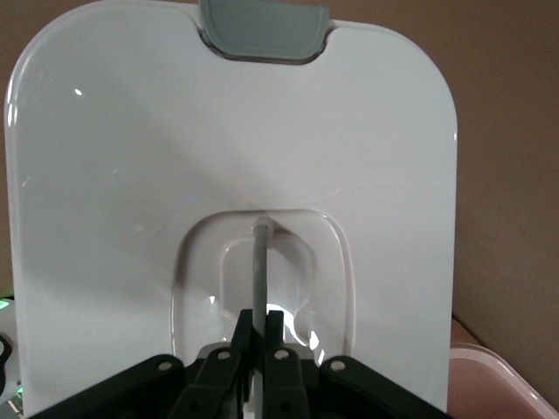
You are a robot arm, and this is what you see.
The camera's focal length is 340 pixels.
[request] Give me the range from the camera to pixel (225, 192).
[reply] About 16.9 centimeters from the camera.
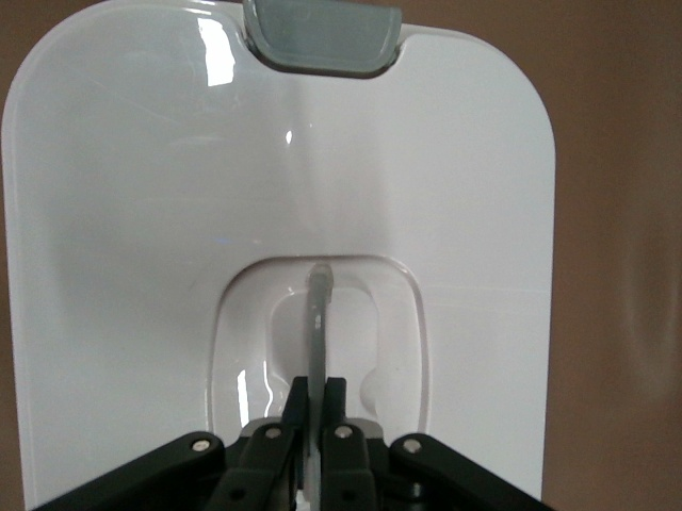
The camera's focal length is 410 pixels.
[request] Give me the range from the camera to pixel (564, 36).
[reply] About 45.3 centimeters from the camera.
